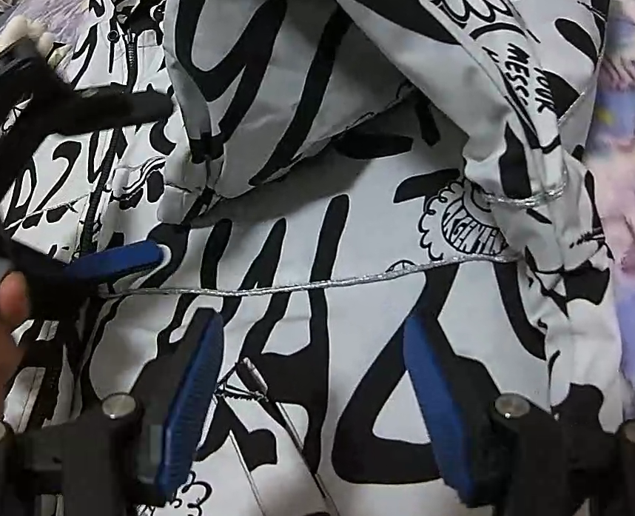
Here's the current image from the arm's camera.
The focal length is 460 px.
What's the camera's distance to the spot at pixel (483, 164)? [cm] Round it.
About 14 centimetres.
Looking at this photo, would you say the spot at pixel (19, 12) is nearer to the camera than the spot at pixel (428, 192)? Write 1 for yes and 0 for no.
0
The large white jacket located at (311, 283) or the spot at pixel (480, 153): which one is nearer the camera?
The spot at pixel (480, 153) is closer to the camera.
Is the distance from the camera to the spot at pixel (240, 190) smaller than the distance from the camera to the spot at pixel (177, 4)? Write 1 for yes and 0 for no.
0
